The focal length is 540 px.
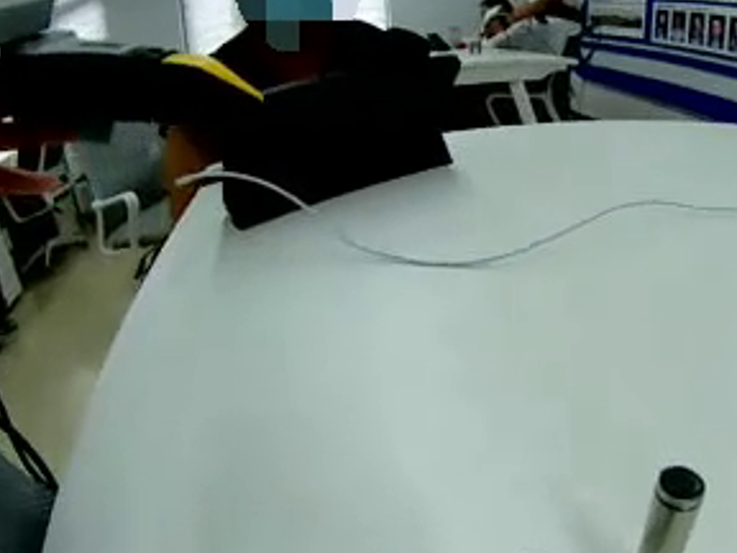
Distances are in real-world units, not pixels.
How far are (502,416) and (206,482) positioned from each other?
0.418 ft

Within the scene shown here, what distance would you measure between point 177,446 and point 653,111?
3.850 metres

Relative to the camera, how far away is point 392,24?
4151mm

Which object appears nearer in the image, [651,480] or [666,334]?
[651,480]

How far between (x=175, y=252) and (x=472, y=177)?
28.2 centimetres

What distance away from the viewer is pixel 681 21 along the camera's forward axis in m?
2.744

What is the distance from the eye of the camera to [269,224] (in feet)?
1.595

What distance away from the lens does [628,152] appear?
55.2 centimetres

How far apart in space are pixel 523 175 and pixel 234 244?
0.266 metres

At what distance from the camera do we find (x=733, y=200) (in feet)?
1.307

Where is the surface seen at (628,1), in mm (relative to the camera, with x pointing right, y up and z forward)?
(1622, 2147, 3280)

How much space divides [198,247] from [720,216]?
44.2cm

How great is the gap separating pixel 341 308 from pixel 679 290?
19.5 cm

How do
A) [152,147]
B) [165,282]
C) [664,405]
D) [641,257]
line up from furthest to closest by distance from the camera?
[152,147] > [165,282] > [641,257] > [664,405]

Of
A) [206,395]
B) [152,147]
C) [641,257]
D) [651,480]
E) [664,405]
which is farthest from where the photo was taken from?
[152,147]

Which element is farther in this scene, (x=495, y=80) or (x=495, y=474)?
(x=495, y=80)

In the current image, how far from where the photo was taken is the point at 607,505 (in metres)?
0.155

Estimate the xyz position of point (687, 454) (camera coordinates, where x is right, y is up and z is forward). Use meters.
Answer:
(0.117, -0.063, 0.166)

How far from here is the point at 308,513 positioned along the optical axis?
0.182 m

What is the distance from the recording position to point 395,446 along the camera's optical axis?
0.664 ft

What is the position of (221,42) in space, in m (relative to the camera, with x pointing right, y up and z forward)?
(-1.318, 1.962, 4.070)

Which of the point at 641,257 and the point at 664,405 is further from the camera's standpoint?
the point at 641,257

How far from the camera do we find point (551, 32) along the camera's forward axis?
2299 mm
